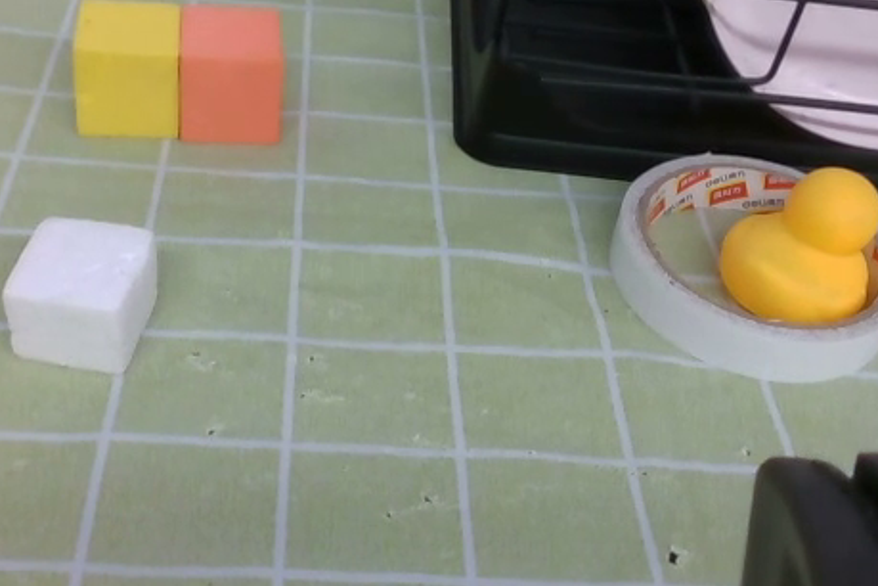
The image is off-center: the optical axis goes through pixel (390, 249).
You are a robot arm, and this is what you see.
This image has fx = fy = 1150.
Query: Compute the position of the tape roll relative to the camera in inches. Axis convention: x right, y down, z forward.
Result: (3.5, 0.9, 12.8)
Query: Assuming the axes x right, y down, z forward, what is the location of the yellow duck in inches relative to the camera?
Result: (4.6, 0.2, 13.2)
